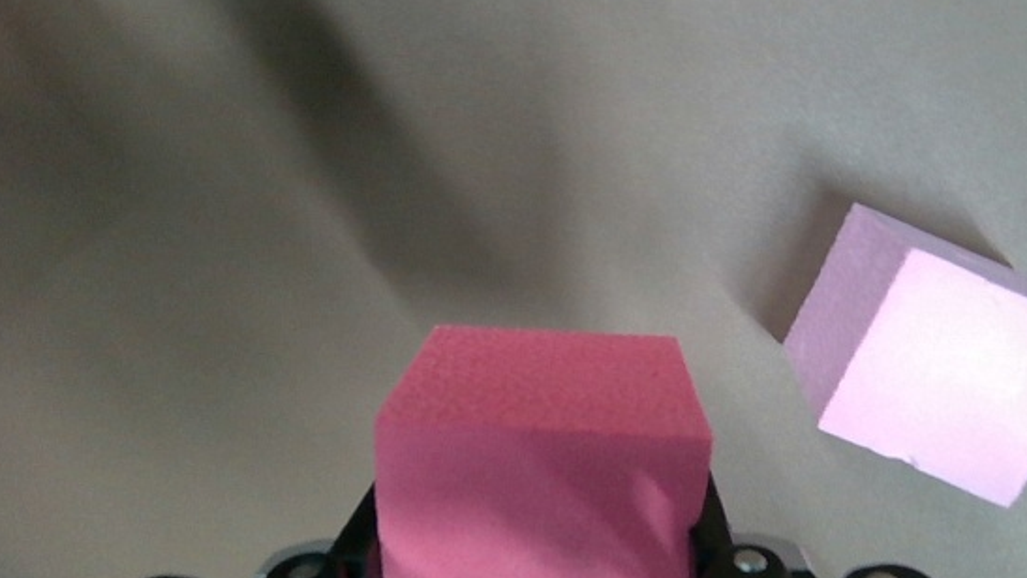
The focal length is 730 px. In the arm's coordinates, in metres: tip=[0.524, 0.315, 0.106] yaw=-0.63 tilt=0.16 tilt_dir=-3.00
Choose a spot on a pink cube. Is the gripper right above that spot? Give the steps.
Pink cube: pixel (543, 486)
Going straight down, the gripper lands at: (546, 490)
Error right in the image ≈ 0.007 m
Error up in the image ≈ 0.025 m
Image right, in the arm's axes = (cos(yaw), sin(yaw)) = (cos(-0.63), sin(-0.63)) = (0.808, -0.589)
Image up, in the arm's axes = (-sin(yaw), cos(yaw)) = (0.589, 0.808)
Move = error right × image right + error up × image up = 0.007 × (0.808, -0.589) + 0.025 × (0.589, 0.808) = (0.020, 0.016) m
Goal = tip + move = (0.524, 0.315) + (0.020, 0.016) = (0.544, 0.331) m
Distance to move = √(0.020² + 0.016²) = 0.026 m
Lined up (within 0.02 m)? 0.026 ≥ 0.02, so no
